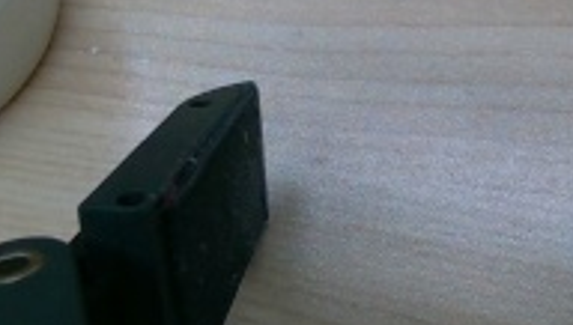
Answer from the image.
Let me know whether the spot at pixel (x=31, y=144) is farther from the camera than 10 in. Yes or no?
No
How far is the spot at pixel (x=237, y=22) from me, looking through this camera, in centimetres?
Around 12.6 cm.
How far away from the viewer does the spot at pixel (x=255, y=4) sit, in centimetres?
It's roughly 12.7 cm from the lens.
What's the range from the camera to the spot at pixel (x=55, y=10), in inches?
Roughly 5.0 in.
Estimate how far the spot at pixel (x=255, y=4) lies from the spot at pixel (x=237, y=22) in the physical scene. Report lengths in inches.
Around 0.2 in, point to point.
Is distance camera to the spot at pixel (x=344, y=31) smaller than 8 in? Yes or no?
Yes
